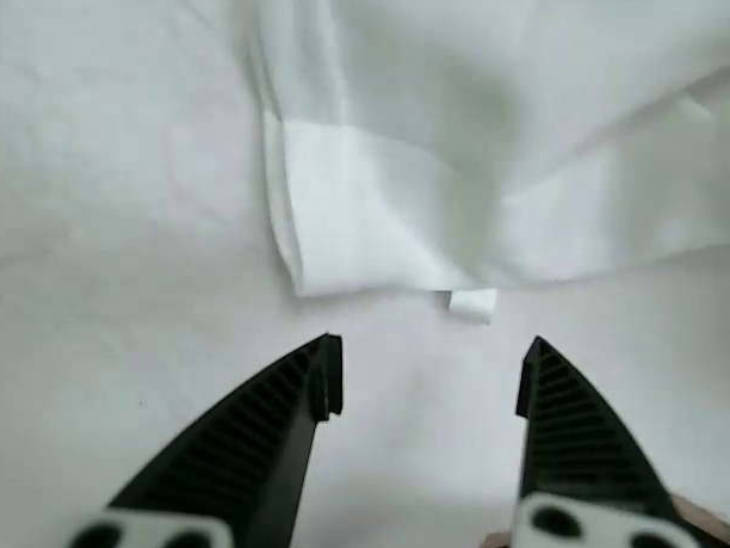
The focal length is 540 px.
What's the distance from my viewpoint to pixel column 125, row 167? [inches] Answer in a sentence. The depth of pixel column 125, row 167 is 6.0in.
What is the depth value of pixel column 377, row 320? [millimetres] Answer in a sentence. The camera is separated from pixel column 377, row 320 by 174mm.
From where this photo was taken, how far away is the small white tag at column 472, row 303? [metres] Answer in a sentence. Measured from the camera, the small white tag at column 472, row 303 is 0.170m away.
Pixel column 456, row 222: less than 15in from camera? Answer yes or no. Yes
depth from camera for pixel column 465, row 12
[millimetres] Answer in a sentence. The depth of pixel column 465, row 12 is 137mm.
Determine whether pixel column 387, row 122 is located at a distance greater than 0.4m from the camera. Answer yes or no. No
